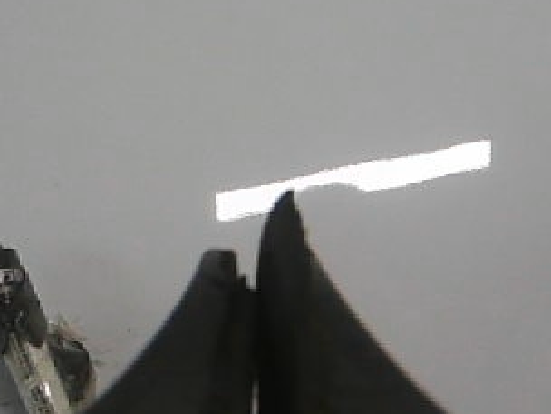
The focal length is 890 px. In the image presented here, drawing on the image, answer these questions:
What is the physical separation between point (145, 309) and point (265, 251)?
262mm

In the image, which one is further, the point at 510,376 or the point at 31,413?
the point at 510,376

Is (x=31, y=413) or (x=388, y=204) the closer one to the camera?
(x=31, y=413)

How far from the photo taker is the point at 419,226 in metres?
0.390

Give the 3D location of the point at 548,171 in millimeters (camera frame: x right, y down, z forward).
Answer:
(121, -16, 399)

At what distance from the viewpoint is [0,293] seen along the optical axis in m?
0.336

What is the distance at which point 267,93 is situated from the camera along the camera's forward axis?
15.10 inches

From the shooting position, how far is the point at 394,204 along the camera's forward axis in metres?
0.389

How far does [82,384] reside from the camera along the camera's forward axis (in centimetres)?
35.9

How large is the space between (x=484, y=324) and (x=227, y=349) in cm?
31.4

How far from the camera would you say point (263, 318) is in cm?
11.4

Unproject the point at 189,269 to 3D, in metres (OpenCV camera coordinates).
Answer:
(-0.036, 0.026, 0.376)

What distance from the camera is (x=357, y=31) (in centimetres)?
39.0

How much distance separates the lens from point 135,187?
1.229ft

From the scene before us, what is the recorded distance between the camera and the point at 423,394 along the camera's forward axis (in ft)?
0.273

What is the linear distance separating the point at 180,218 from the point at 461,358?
133 millimetres

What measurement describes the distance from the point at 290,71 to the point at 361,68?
0.032 meters

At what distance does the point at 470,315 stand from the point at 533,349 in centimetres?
3.1

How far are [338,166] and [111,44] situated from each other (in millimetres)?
111

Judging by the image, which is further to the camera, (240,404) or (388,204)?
(388,204)

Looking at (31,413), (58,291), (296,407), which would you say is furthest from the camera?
(58,291)

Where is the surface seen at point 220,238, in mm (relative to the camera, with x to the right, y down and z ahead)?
(-23, 13, 378)

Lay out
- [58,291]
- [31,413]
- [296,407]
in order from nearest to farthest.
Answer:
[296,407] < [31,413] < [58,291]
